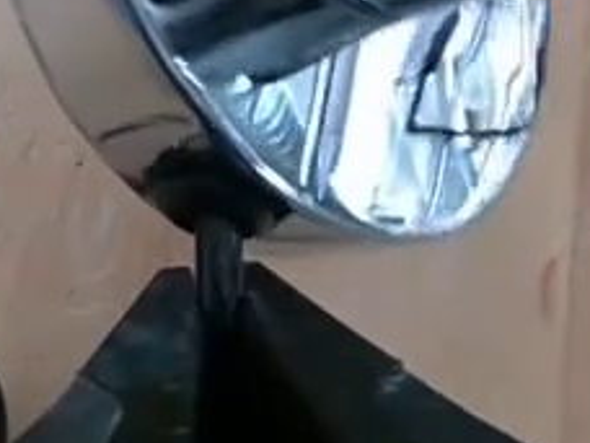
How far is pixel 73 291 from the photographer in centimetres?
17.6

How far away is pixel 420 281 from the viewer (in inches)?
8.56

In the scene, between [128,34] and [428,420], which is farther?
[128,34]

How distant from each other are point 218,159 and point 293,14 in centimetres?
1.9

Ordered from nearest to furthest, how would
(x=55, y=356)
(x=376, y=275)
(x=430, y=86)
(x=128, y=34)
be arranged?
(x=128, y=34) → (x=430, y=86) → (x=55, y=356) → (x=376, y=275)

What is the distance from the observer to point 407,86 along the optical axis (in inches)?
4.69

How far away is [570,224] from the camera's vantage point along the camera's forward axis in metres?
0.25

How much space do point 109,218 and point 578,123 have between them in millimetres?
145

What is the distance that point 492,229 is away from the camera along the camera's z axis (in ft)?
0.77

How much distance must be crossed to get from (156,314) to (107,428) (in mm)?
24

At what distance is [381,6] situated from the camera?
0.10 metres

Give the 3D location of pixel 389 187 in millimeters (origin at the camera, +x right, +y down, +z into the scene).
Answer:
(12, -5, 116)

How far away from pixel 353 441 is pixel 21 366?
0.380 ft

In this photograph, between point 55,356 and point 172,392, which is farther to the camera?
point 55,356

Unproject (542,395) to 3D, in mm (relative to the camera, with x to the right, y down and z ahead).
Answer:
(58, 42, 223)

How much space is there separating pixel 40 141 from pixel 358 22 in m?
0.11

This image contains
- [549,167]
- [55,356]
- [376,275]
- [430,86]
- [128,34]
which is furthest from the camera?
[549,167]

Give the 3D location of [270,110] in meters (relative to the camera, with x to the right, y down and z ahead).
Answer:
(-0.003, -0.013, 0.103)

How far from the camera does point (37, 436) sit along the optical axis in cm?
6.3

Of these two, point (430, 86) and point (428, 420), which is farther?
point (430, 86)

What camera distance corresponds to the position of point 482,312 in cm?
22.3

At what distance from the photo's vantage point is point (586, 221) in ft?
0.82

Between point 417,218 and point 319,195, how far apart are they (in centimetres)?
1.8
